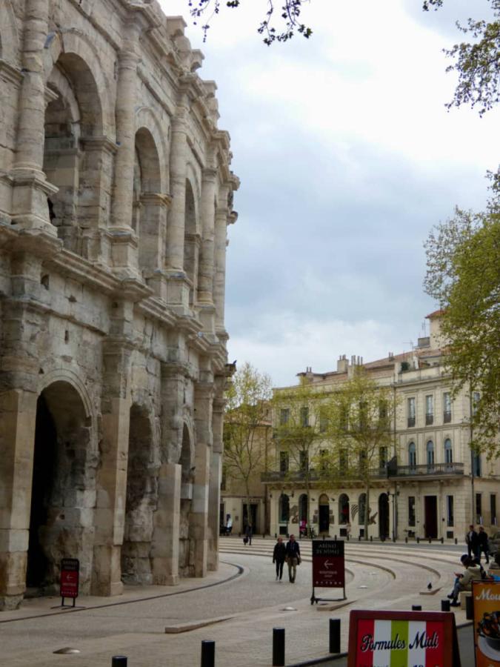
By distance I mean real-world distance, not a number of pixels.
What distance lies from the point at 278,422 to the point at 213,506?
138 feet

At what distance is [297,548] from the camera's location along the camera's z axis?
1137 inches

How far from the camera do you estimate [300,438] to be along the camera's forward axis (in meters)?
69.6

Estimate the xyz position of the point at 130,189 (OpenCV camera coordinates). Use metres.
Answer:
(-2.88, -3.48, 23.64)

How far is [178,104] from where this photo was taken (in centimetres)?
2827

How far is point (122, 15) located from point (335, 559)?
13.8m

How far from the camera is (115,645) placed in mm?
13445

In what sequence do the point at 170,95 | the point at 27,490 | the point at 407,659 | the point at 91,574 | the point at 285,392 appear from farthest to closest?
the point at 285,392 → the point at 170,95 → the point at 91,574 → the point at 27,490 → the point at 407,659

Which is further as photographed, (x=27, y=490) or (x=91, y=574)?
(x=91, y=574)

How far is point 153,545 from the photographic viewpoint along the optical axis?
2536 cm

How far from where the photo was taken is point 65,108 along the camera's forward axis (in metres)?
22.7

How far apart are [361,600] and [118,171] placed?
37.2 feet

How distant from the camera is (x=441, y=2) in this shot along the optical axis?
1262cm

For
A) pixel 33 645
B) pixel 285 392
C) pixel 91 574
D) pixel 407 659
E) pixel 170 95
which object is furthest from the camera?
pixel 285 392

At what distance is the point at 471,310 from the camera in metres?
25.4

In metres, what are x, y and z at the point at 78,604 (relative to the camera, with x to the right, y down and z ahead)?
(-3.42, 5.42, 19.61)

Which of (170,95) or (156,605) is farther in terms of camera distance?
(170,95)

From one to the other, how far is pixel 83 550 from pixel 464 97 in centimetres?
1214

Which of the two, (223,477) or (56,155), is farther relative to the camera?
(223,477)

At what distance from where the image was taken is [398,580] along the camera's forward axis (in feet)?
88.6

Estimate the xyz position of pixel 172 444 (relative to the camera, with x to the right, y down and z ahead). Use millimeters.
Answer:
(-2050, 2947, 26078)

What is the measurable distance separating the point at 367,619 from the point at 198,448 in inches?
849

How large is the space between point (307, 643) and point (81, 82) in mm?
14314
